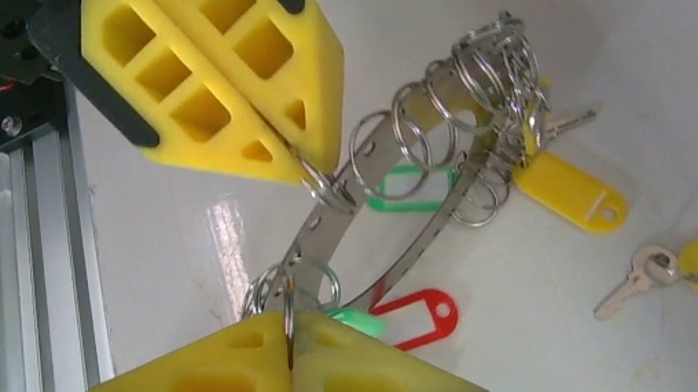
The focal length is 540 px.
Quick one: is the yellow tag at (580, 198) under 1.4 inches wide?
Yes.
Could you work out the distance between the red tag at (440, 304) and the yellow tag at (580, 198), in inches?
3.0 inches.
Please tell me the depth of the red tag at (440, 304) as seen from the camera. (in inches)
9.5 inches.
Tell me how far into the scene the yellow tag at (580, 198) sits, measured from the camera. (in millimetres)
232 millimetres.
